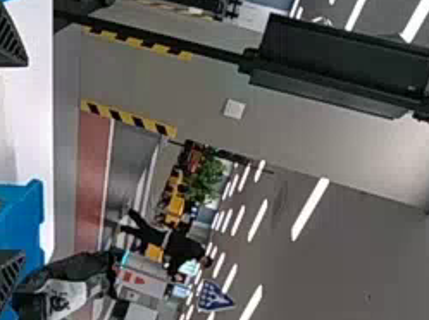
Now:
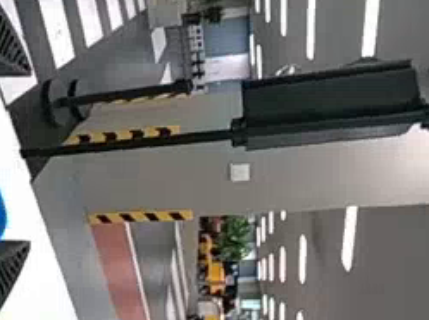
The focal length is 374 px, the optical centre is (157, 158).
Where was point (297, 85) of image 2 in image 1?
[319, 35]
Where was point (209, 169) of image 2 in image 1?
[207, 96]
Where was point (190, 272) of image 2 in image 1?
[153, 197]
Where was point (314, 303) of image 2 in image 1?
[251, 261]
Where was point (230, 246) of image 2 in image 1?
[197, 188]
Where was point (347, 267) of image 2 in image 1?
[293, 236]
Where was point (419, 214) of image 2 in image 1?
[376, 208]
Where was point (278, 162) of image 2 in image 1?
[273, 112]
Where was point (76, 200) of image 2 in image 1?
[74, 81]
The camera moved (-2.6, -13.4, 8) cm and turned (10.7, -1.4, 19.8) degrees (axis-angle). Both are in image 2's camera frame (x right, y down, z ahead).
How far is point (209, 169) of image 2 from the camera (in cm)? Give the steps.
Same point in image 1: (207, 96)
Lens distortion: small
Without the rotation = (207, 96) rotated by (-10.7, 1.4, -19.8) degrees = (203, 150)
Disparity in y = 150 - 169 = -19 px
Pixels from centre = 150 - 158 = -8 px
Depth = (focal length * move down - pixels from centre * move ahead) / disparity = (374 * (-13.4) - (-8) * 8) / (-19) = (-5011.6 - (-64)) / (-19) = -4947.6 / (-19) = 260.4 cm
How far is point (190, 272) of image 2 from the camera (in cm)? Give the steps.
Same point in image 1: (153, 197)
Lens distortion: small
Without the rotation = (153, 197) rotated by (-10.7, 1.4, -19.8) degrees = (188, 266)
Disparity in y = 266 - 272 = -6 px, too small to triangulate
Depth ≈ 863.1 cm
